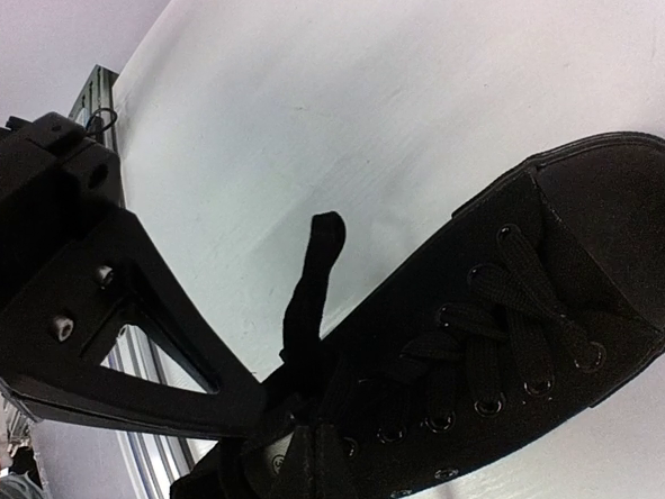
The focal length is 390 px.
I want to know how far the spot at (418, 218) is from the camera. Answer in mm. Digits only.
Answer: 178
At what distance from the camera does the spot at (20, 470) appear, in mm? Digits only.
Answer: 647
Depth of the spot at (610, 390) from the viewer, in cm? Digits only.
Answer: 9.5
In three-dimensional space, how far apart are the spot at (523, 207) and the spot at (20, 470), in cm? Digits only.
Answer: 115.4
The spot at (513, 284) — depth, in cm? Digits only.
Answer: 10.8
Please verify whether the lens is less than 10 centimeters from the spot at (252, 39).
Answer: nope
